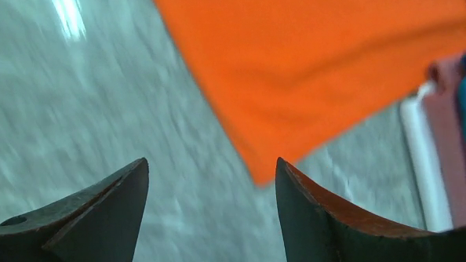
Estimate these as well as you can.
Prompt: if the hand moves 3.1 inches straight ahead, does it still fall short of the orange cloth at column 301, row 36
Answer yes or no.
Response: Yes.

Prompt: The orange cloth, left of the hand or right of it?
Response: Right.

